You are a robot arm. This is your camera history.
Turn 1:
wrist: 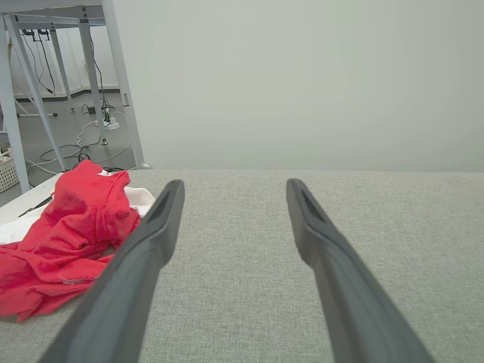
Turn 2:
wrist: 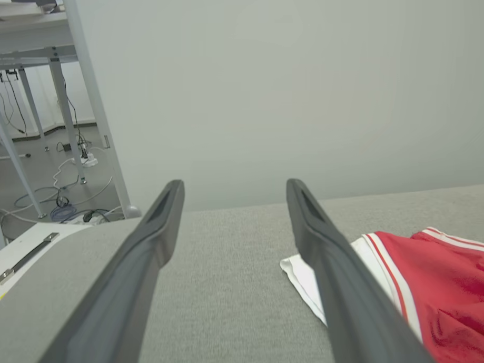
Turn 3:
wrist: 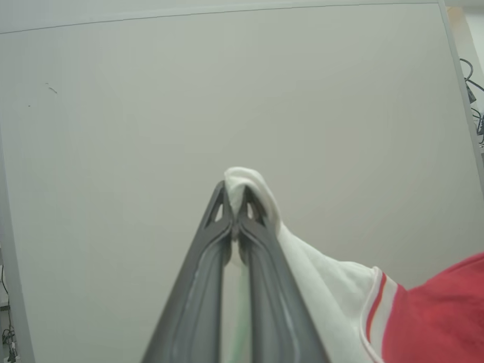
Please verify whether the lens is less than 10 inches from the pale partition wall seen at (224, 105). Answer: no
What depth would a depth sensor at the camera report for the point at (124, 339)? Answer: The depth is 20 inches.
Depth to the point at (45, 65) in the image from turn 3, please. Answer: It's roughly 21 inches from the lens.
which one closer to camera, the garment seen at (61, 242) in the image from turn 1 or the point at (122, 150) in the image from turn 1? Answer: That would be the garment seen at (61, 242) in the image from turn 1.
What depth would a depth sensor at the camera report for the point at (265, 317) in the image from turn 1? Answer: I'd estimate 9 inches.
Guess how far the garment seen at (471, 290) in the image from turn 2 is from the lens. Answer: Around 10 inches.
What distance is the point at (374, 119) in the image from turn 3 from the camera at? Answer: Approximately 27 inches.
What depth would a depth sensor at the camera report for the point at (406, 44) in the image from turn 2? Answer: It's roughly 23 inches from the lens.
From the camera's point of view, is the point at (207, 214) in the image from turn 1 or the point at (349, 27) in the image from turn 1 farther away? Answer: It's the point at (349, 27) in the image from turn 1.
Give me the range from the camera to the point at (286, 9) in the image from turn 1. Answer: Around 22 inches.
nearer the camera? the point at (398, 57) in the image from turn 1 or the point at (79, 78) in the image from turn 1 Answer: The point at (398, 57) in the image from turn 1 is nearer.
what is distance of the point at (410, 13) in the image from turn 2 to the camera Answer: Its depth is about 21 inches.
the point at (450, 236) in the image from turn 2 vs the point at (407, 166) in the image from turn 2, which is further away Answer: The point at (407, 166) in the image from turn 2 is further.
